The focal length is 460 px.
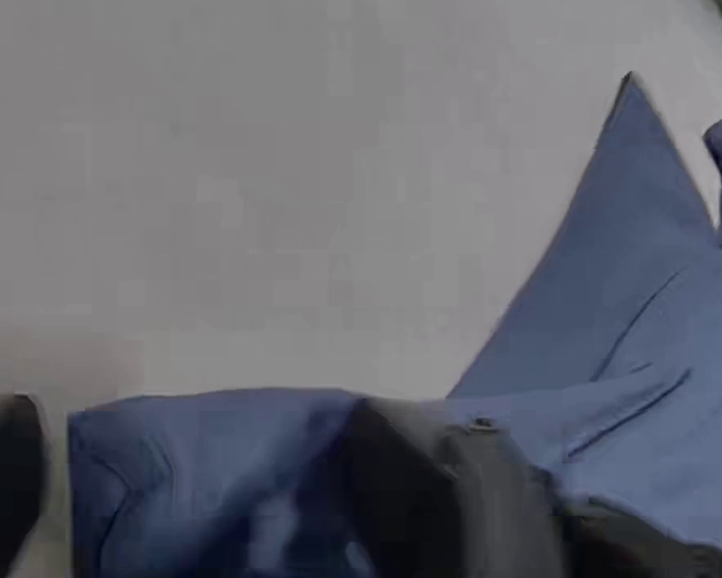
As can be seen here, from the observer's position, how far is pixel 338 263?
0.142 m

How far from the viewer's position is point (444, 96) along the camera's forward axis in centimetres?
18.6

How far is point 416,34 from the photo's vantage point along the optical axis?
0.623 feet

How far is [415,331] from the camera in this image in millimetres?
150

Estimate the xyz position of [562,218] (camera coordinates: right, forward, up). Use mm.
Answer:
(93, 203, 27)

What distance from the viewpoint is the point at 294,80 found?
0.151 m

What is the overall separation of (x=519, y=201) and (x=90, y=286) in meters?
0.164

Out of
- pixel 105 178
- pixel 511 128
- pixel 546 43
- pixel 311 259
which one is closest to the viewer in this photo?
pixel 105 178

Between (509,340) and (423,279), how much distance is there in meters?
0.043

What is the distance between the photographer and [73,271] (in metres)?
0.104

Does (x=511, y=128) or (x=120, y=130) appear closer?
(x=120, y=130)

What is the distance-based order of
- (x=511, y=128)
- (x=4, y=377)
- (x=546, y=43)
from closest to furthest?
(x=4, y=377) < (x=511, y=128) < (x=546, y=43)

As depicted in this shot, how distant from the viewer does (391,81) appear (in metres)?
0.173

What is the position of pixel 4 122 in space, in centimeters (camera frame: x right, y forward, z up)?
(-10.1, 10.0, 4.7)

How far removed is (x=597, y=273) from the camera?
0.208m

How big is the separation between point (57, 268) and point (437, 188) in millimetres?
129

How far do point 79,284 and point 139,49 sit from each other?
8.2 cm

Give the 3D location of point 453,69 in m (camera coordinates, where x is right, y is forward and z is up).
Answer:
(0.046, 0.194, 0.093)

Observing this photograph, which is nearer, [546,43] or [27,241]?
[27,241]

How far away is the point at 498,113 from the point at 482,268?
0.253 feet

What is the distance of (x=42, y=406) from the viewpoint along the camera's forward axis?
0.095 m

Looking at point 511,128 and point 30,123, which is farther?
point 511,128

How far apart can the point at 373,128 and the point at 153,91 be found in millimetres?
78
